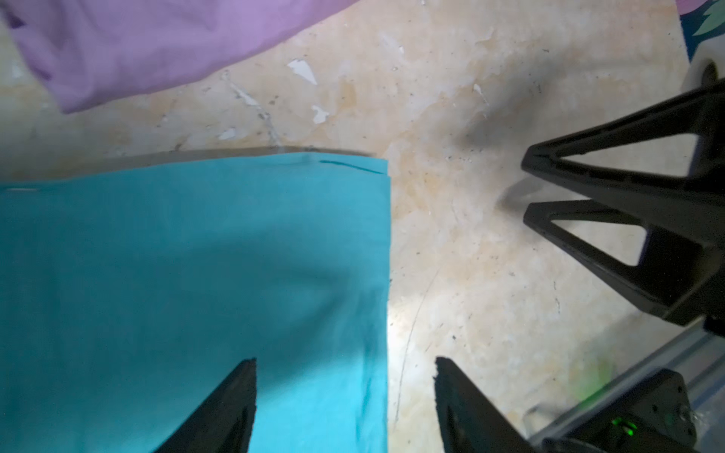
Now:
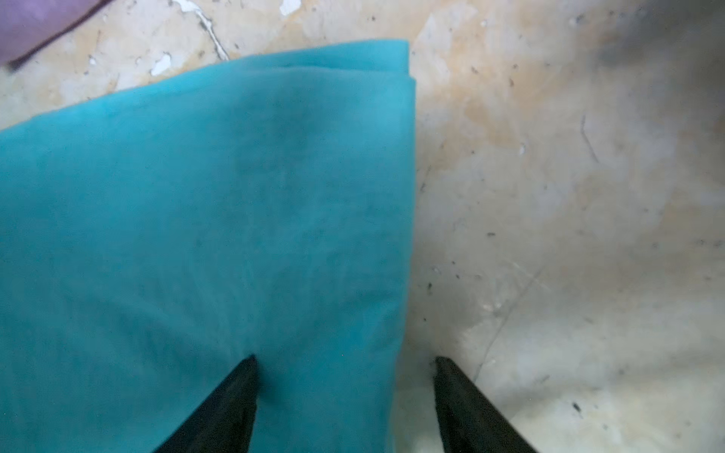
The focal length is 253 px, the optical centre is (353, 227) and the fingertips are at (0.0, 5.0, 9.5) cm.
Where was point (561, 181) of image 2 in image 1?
[445, 228]
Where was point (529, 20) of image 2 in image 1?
[431, 154]
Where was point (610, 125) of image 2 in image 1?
[461, 204]
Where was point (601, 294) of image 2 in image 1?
[461, 281]
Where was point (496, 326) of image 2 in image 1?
[420, 300]
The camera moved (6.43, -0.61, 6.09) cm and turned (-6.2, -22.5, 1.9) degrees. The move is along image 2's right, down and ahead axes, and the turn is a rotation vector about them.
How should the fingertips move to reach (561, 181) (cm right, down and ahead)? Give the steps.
Match in image 1: (445, 228)
Lens distortion: small
Without the rotation = (445, 228) rotated by (6.2, 22.5, -1.9) degrees = (586, 191)
Shift in x = 586 - 561 = 25 px
Pixels from centre = 586 - 353 = 233 px
Depth = (focal length · move right - pixels from centre · move ahead) / shift = (253 · 6.43 - 233 · 6.09) / 25 = (1626.79 - 1418.97) / 25 = 207.82 / 25 = 8.3 cm
Right of the camera = (x - centre x) · depth / focal length = (561 - 353) · 8.3 / 253 = 6.8 cm
Down from the camera = (y - centre y) · depth / focal length = (181 - 227) · 8.3 / 253 = -1.5 cm
Offset = (right, down, depth) - fingertips = (6.8, -1.5, 8.3) - (0.0, 5.0, 9.5) = (6.8, -6.5, -1.2) cm
Between the fingers? no
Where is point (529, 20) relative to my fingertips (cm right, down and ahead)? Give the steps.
Match in image 1: (431, 154)
Lens distortion: small
Without the rotation = (431, 154) rotated by (6.2, 22.5, -1.9) degrees = (566, 95)
Shift in y = 95 - 20 = 75 px
Pixels from centre = 95 - 227 = -132 px
Depth = (focal length · move down - pixels from centre · move ahead) / shift = (253 · (-0.61) - (-132) · 6.09) / 75 = (-154.33 - (-803.88)) / 75 = 649.55 / 75 = 8.7 cm
Right of the camera ≈ 6.0 cm
Down from the camera ≈ -6.6 cm
Offset = (right, down, depth) - fingertips = (6.0, -6.6, 8.7) - (0.0, 5.0, 9.5) = (6.0, -11.6, -0.8) cm
Between the fingers? no
